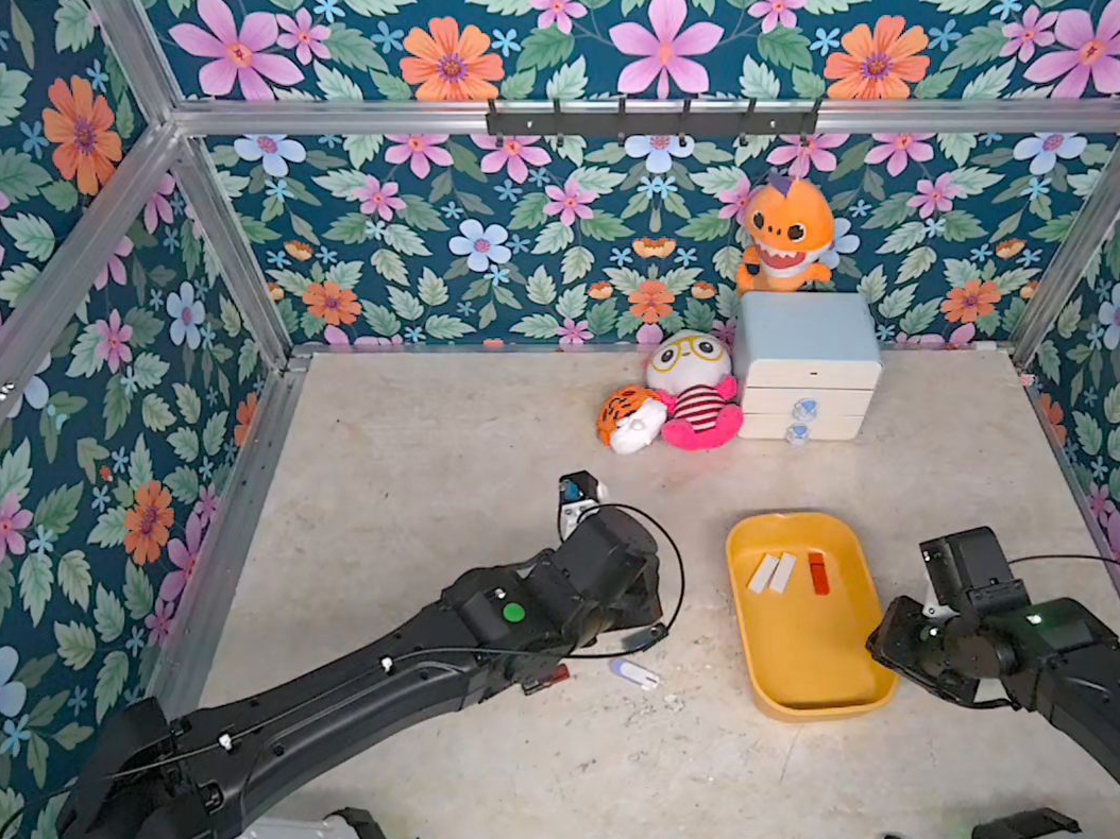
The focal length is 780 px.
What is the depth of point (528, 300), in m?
1.19
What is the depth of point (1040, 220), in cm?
109.2
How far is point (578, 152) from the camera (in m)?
1.01
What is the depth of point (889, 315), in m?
1.22
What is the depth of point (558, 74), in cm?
93.2
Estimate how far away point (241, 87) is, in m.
0.94
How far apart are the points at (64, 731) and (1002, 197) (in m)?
1.29
